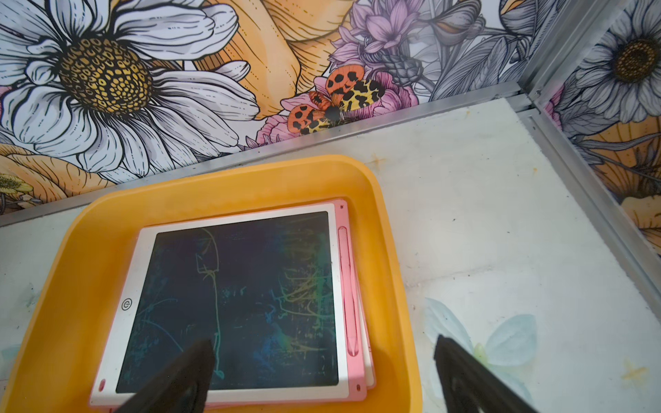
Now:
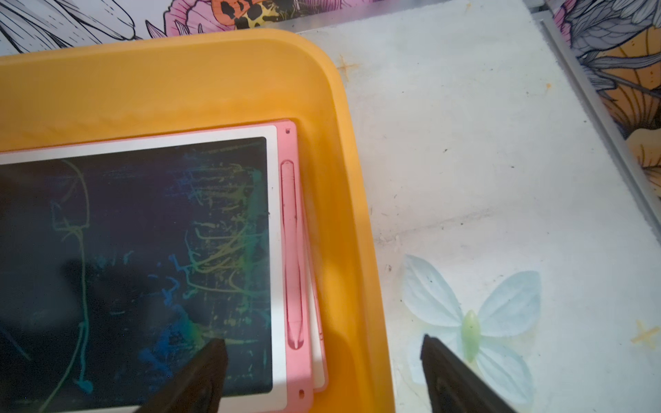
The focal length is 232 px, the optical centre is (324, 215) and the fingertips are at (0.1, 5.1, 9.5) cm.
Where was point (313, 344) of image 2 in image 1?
[364, 354]
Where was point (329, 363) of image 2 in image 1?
[376, 370]
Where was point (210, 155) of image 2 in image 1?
[292, 224]
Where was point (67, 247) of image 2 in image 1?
[206, 284]
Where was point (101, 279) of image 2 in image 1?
[227, 305]
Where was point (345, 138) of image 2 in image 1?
[381, 215]
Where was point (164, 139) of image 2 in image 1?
[262, 214]
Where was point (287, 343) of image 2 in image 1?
[347, 351]
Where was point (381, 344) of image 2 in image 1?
[412, 357]
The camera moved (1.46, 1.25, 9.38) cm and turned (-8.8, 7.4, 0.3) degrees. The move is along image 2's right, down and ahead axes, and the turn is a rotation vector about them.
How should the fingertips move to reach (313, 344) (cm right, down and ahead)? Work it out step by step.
In image 1: (364, 354)
Lens distortion: small, but non-square pixels can throw off triangulation
Estimated depth ≈ 15.3 cm
Right of the camera ≈ -0.7 cm
Down from the camera ≈ 7.9 cm
From the fingertips = (right, down, depth) − fingertips = (-0.7, 7.9, 15.3) − (0.1, 5.1, 9.5) = (-0.8, 2.8, 5.8) cm
Between the fingers? no
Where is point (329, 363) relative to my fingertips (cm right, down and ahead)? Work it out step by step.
In image 1: (376, 370)
Lens distortion: small, but non-square pixels can throw off triangulation
Estimated depth ≈ 15.5 cm
Right of the camera ≈ 0.3 cm
Down from the camera ≈ 9.2 cm
From the fingertips = (right, down, depth) − fingertips = (0.3, 9.2, 15.5) − (0.1, 5.1, 9.5) = (0.2, 4.1, 6.0) cm
Between the fingers? no
